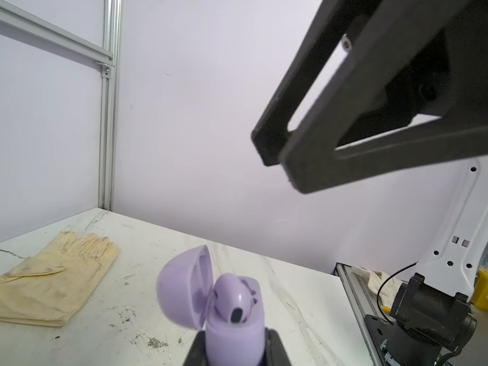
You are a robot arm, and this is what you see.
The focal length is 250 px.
Seen from the camera, the lilac earbud seen at (233, 299) lies at a depth of 3 inches.
For the pale glove seen at (38, 294) versus the lilac charging case, the deeper object is the pale glove.
A string stretched from the pale glove seen at (38, 294) to the lilac charging case seen at (184, 280) would measure 16 inches.
